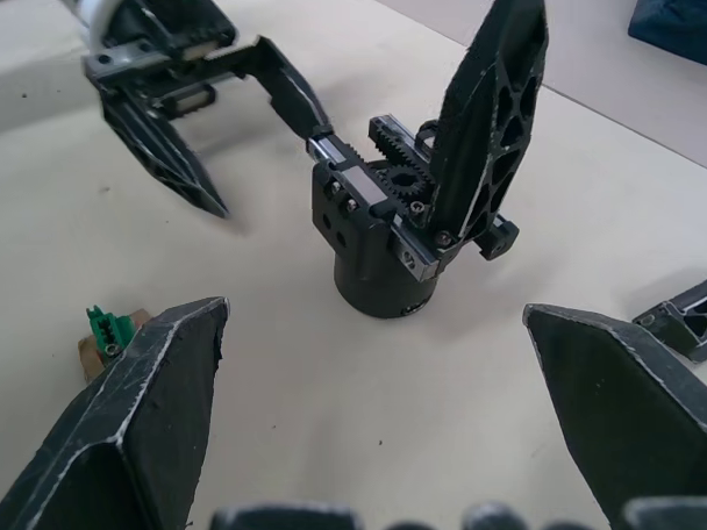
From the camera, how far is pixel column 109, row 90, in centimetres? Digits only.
19.2

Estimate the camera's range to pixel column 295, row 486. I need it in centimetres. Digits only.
15.3

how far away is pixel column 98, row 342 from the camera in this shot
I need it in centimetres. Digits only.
16.8

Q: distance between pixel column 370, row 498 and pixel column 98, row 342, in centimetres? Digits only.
11.2

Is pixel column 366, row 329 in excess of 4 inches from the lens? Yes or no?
yes

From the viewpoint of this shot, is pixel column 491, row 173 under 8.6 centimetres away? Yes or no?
no

